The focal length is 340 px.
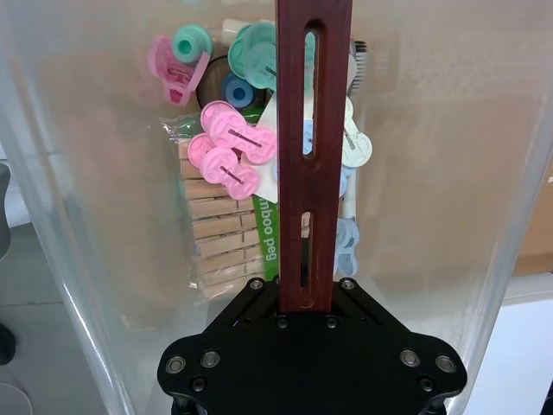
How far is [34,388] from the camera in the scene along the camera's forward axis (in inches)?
40.88

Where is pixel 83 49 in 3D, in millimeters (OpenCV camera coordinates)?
(-136, -113, 239)

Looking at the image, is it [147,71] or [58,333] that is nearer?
[147,71]

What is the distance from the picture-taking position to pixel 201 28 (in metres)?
0.232

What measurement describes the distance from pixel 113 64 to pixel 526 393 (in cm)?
61.6

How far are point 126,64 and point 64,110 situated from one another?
2.54 inches

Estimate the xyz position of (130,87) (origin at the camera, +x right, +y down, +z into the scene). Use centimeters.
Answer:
(-10.7, -8.9, 25.0)

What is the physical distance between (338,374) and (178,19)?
0.240 metres

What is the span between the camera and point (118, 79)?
0.814ft

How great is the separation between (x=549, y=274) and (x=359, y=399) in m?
0.452

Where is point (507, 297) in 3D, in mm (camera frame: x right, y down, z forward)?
(272, 105, 391)

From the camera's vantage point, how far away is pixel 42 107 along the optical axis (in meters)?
0.260

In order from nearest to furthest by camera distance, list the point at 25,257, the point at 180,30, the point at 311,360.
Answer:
the point at 311,360, the point at 180,30, the point at 25,257

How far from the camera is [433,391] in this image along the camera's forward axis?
10.0cm

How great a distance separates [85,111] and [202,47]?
0.346 feet

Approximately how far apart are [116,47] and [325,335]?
23.6 cm

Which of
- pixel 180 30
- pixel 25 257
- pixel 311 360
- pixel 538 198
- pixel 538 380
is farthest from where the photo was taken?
pixel 25 257

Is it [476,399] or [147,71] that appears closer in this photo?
[147,71]

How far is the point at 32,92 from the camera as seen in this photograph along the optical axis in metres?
0.256

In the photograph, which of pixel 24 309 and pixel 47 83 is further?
pixel 24 309

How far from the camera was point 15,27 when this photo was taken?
0.235 m

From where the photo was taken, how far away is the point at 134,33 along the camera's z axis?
9.19 inches

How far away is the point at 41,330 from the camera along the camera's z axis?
963 mm
